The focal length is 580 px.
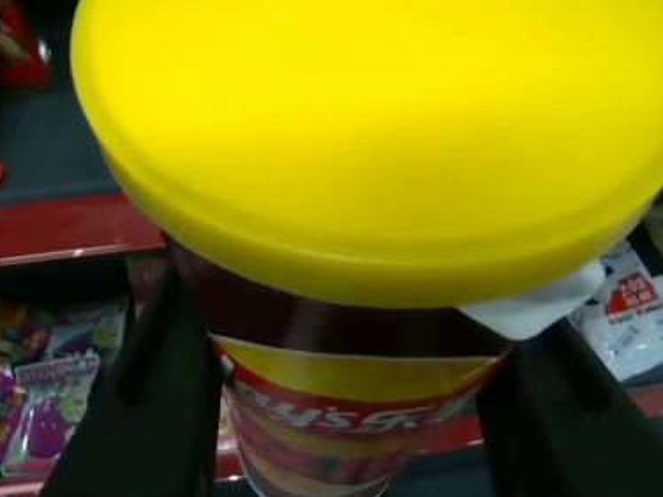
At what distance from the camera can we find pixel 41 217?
36.8cm

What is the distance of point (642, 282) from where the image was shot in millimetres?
806

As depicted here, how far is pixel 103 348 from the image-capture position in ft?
2.529

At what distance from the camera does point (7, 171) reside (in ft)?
1.292

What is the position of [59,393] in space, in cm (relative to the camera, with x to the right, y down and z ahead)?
(-34.4, 18.5, 70.0)

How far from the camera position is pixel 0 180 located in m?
0.385

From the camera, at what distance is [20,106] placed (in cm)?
46.2

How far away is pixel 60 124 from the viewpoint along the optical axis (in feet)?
1.439

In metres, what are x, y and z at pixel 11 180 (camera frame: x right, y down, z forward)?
(-0.223, -0.047, 0.385)

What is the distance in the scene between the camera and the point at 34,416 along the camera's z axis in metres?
0.689

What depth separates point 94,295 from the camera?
0.858 metres
